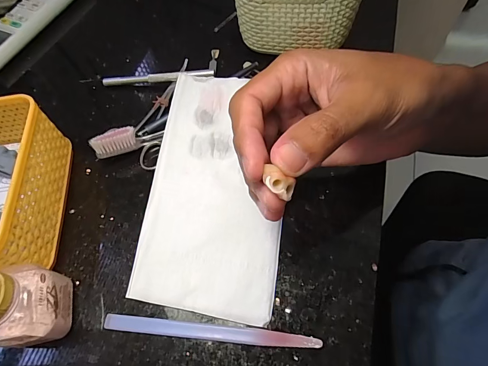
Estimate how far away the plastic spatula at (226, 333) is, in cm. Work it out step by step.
Opposite edges: (103, 321), (322, 343)
Real span ≈ 14.1 cm
Span in pixels = √((322 − 103)² + (343 − 321)²) = 220 px
Focal length ≈ 320 px
Depth = focal length × real span ÷ span in pixels = 320 × 14.1 ÷ 220 = 20.5 cm
